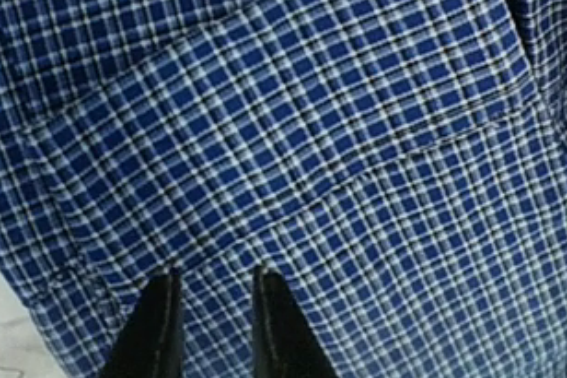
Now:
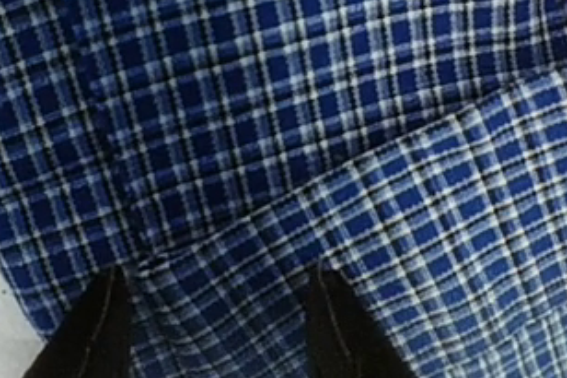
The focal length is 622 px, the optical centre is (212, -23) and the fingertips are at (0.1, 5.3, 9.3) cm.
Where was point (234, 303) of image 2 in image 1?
[95, 158]
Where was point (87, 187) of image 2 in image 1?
out of view
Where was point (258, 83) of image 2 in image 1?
out of view
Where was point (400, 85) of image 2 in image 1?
out of view
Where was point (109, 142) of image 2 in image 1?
[4, 35]
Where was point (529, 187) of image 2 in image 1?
[310, 69]
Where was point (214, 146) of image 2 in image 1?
[77, 39]
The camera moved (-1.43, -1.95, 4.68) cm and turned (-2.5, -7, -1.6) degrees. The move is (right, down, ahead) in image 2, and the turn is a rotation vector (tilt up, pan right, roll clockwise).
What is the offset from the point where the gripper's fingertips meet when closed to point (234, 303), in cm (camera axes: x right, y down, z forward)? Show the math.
Match in image 1: (95, 158)
Lens distortion: too large to triangulate
Depth ≈ 9.5 cm
Right of the camera ≈ 0.4 cm
Down from the camera ≈ 5.5 cm
Offset = (right, down, depth) − fingertips = (0.4, 5.5, 9.5) − (0.1, 5.3, 9.3) = (0.3, 0.2, 0.2) cm
Would closing now pinch that exact spot? yes
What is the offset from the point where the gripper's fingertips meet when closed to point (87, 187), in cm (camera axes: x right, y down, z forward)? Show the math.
Match in image 1: out of view, so can't triangulate
Depth ≈ 9.6 cm
Right of the camera ≈ -2.0 cm
Down from the camera ≈ 3.4 cm
Offset = (right, down, depth) − fingertips = (-2.0, 3.4, 9.6) − (0.1, 5.3, 9.3) = (-2.1, -1.9, 0.3) cm
Would closing now pinch that exact spot? maybe
